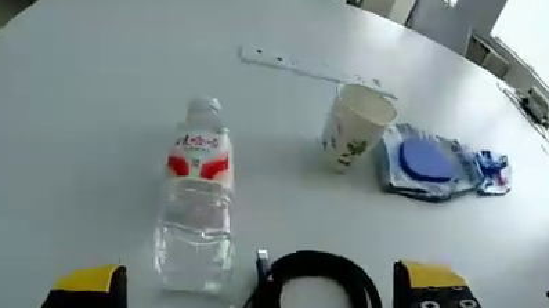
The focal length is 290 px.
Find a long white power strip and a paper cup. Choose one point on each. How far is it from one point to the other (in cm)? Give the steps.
Long white power strip: at (296, 66), depth ≈ 46.2 cm
Paper cup: at (358, 126), depth ≈ 26.6 cm
Offset across the image ≈ 11.0 cm
Depth offset = 46.2 − 26.6 = 19.6 cm
Distance = √(offset across the image² + depth offset²) = √(11.0² + 19.6²) = 22.5 cm
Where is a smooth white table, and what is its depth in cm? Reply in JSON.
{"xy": [31, 129], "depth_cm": 23.5}
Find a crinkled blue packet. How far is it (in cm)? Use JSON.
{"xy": [434, 166], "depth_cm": 36.0}
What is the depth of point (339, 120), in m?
0.278
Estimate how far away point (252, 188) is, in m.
0.268
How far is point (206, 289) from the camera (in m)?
0.180
